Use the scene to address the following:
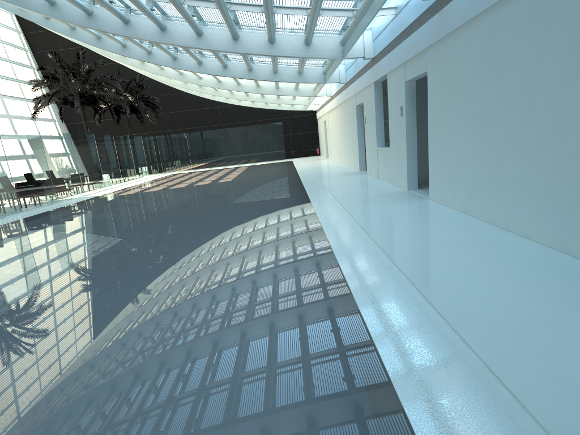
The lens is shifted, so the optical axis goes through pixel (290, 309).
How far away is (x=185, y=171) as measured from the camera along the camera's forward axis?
36390mm

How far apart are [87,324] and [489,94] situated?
556 centimetres

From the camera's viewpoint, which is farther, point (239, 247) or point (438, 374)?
point (239, 247)

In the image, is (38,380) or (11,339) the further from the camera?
(11,339)

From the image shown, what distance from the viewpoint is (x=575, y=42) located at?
4.40 meters

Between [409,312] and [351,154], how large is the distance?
57.9 ft

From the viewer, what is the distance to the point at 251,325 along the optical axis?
405 centimetres

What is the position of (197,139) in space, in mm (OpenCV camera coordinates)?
(-6770, -12452, 36098)

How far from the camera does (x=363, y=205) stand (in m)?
9.61

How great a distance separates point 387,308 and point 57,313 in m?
3.28

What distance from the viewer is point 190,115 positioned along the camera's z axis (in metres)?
36.8

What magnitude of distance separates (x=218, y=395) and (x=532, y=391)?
1.74 metres

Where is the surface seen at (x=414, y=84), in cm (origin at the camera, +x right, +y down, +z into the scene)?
(264, -478, 1047)

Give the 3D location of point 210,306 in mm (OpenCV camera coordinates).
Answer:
(-751, -25, 4659)

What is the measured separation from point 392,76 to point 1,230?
10.4m

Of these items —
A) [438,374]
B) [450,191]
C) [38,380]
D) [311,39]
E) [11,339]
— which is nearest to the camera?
[438,374]

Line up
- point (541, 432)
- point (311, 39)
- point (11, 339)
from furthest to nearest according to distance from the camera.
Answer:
1. point (311, 39)
2. point (11, 339)
3. point (541, 432)

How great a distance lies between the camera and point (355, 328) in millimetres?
3747

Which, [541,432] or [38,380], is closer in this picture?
[541,432]

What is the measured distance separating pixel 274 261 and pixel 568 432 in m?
4.32

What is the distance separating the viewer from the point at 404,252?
567 cm

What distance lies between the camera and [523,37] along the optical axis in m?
5.30

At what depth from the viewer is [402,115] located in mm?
10897
